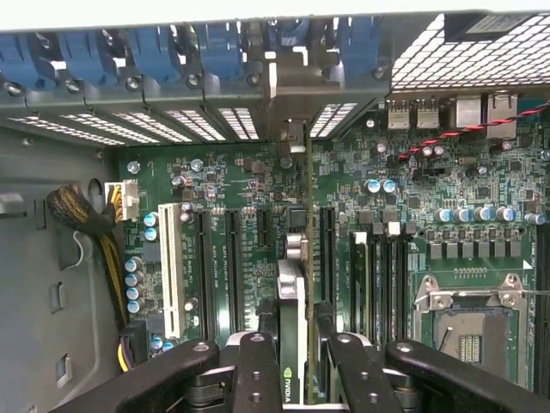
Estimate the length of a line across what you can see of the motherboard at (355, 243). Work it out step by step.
Actual size ≈ 27.8 cm
Edge pixels: (125, 234), (540, 252)
Size in the image = √((540 − 125)² + (252 − 234)²) = 415 px
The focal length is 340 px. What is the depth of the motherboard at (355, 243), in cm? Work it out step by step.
Distance = focal length × actual size / size in the image = 340 × 27.8 / 415 = 22.8 cm
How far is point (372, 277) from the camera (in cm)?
22.3
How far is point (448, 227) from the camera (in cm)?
22.3
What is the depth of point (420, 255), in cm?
22.4
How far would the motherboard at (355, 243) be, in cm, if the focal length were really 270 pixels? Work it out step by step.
Distance = focal length × actual size / size in the image = 270 × 27.8 / 415 = 18.1 cm
